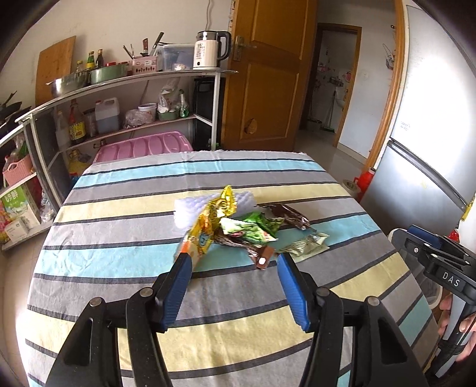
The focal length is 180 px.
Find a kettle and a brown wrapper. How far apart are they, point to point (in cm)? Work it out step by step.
Kettle: at (207, 54), depth ≈ 66.2 cm
Brown wrapper: at (293, 216), depth ≈ 25.2 cm
Offset across the image ≈ 80.9 cm
Depth offset = 66.2 - 25.2 = 41.0 cm
Total distance = √(offset across the image² + depth offset²) = √(80.9² + 41.0²) = 90.7 cm
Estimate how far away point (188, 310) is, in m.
0.154
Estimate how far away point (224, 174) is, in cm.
34.7
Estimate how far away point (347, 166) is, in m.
1.815
